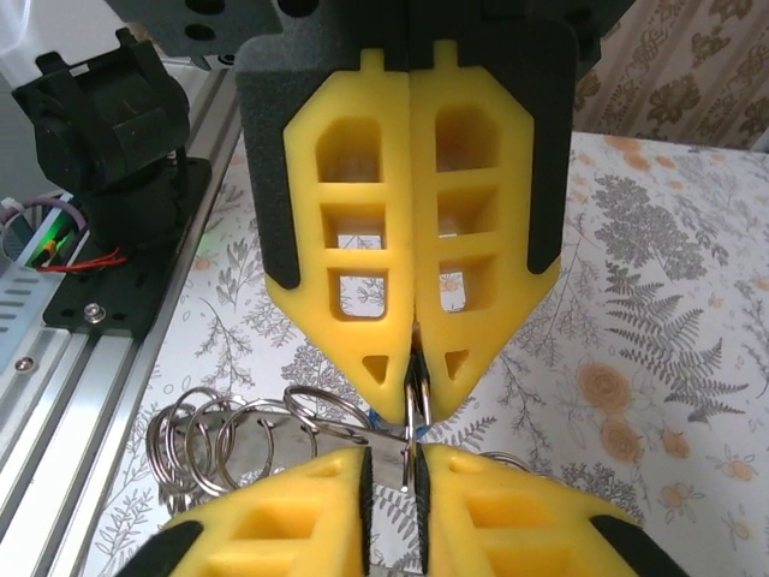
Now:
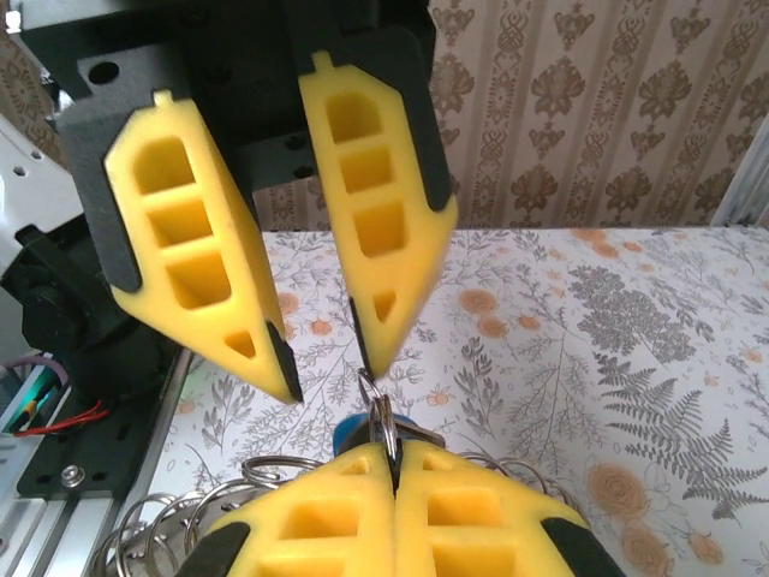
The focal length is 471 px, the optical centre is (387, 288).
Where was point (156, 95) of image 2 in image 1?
moved
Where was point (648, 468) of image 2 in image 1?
[638, 371]
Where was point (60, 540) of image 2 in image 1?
[84, 369]
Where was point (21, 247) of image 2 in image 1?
[40, 73]
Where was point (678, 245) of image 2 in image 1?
[713, 166]
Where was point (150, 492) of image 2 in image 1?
[167, 339]
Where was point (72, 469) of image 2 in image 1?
[94, 307]
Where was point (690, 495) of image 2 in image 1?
[671, 399]
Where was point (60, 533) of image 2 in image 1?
[84, 362]
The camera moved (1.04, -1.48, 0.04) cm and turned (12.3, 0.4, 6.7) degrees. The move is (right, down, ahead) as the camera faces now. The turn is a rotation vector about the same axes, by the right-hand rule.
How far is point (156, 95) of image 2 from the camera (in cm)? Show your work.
Same point in image 1: it moved, so can't triangulate
Depth by eye ≈ 9.4 cm
